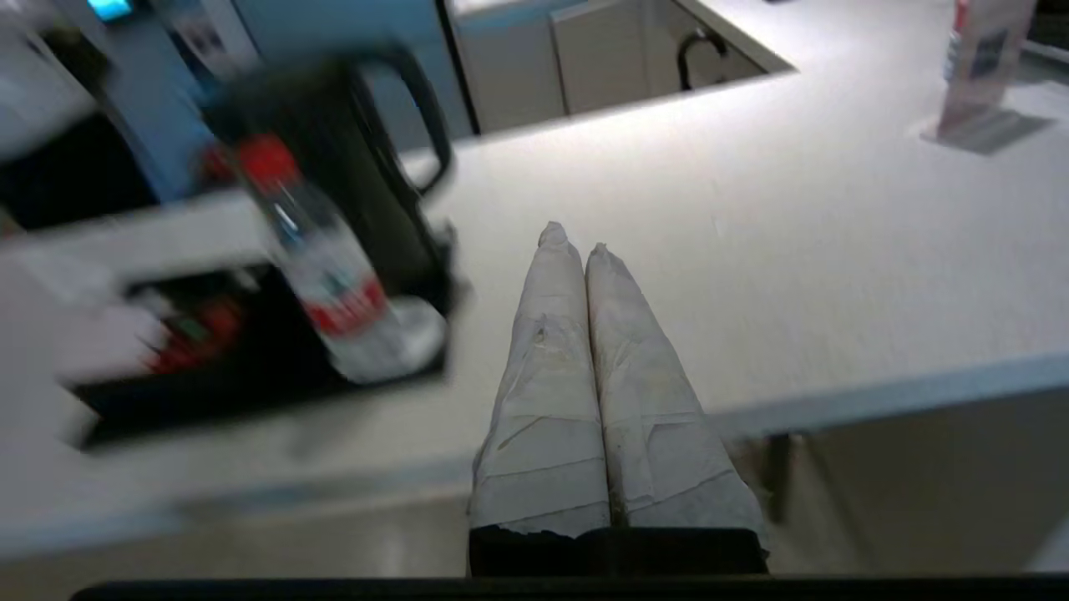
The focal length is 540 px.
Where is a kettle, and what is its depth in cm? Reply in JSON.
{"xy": [302, 101], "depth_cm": 41.5}
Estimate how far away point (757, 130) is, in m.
0.690
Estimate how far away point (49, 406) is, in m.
0.540
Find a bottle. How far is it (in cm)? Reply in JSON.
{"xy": [380, 332], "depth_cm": 45.2}
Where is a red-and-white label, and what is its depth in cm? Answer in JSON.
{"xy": [343, 315], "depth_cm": 42.5}
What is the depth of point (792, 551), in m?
1.119
